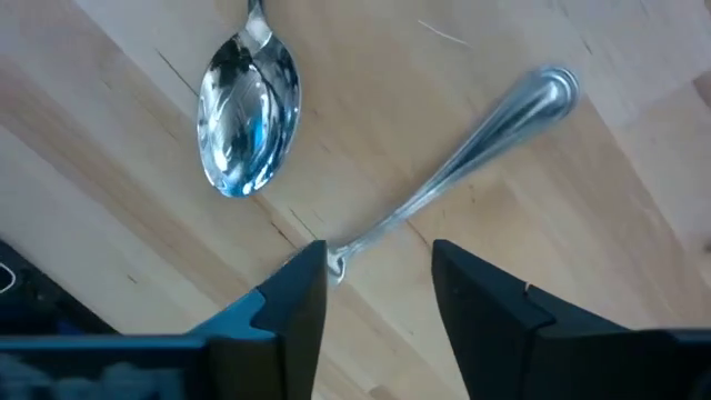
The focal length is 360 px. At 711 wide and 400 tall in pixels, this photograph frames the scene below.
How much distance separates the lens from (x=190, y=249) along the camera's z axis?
0.197 m

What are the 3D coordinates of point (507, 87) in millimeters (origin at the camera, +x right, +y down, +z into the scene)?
(61, -45, 144)

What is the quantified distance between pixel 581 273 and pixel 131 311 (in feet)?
0.839

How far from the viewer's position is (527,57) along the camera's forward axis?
0.139 meters

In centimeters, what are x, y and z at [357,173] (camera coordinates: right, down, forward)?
(0.1, -1.1, 16.7)

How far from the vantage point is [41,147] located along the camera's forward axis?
0.584 ft

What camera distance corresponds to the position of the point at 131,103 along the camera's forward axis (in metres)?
0.163

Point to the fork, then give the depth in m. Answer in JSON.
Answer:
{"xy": [444, 178], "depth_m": 0.163}

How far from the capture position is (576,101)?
0.143m

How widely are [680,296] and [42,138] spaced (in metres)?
0.321

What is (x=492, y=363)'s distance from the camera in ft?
0.235

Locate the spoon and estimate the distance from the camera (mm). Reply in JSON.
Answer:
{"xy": [247, 111], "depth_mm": 141}

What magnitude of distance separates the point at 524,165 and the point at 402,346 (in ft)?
0.401

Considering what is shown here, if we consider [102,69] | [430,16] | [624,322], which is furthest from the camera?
[624,322]

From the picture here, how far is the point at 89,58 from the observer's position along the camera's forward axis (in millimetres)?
156

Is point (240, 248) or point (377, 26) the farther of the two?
point (240, 248)

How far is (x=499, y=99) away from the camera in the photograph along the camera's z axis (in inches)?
5.76

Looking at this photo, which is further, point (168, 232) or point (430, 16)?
point (168, 232)
